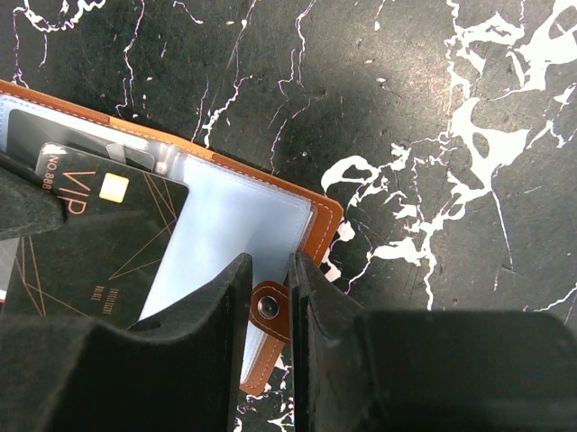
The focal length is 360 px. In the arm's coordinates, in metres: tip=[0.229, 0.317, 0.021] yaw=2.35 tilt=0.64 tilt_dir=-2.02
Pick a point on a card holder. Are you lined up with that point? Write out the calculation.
Card holder: pixel (241, 209)
Spot straight below the gripper: (270, 258)
Offset right in the image ≈ -0.013 m
Offset up in the image ≈ 0.021 m
Image right, in the arm's axes = (cos(yaw), sin(yaw)) = (cos(2.35), sin(2.35)) = (-0.703, 0.711)
Image up, in the arm's axes = (-sin(yaw), cos(yaw)) = (-0.711, -0.703)
Move = offset right · image right + offset up · image up = -0.013 · (-0.703, 0.711) + 0.021 · (-0.711, -0.703) = (-0.006, -0.024) m
Target = tip + move = (0.229, 0.317) + (-0.006, -0.024) = (0.223, 0.293) m
Length of the move = √((-0.006)² + (-0.024)²) = 0.025 m
Lined up (within 0.02 m)? 0.025 ≥ 0.02, so no
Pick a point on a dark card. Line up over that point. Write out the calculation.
Dark card: pixel (93, 267)
Spot straight below the gripper: (270, 258)
Offset right in the image ≈ -0.074 m
Offset up in the image ≈ -0.005 m
Image right, in the arm's axes = (cos(yaw), sin(yaw)) = (cos(2.35), sin(2.35)) = (-0.703, 0.711)
Image up, in the arm's axes = (-sin(yaw), cos(yaw)) = (-0.711, -0.703)
Move = offset right · image right + offset up · image up = -0.074 · (-0.703, 0.711) + (-0.005) · (-0.711, -0.703) = (0.056, -0.049) m
Target = tip + move = (0.229, 0.317) + (0.056, -0.049) = (0.285, 0.268) m
Length of the move = √(0.056² + (-0.049)²) = 0.074 m
Lined up before the move (within 0.02 m)? 0.074 ≥ 0.02, so no
